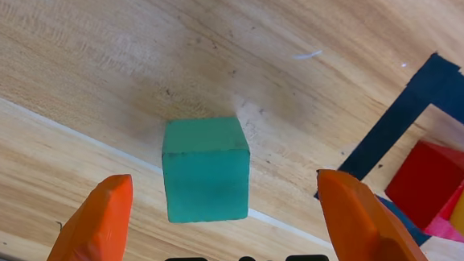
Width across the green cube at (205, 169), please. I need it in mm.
40mm.

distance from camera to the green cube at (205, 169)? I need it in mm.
146mm.

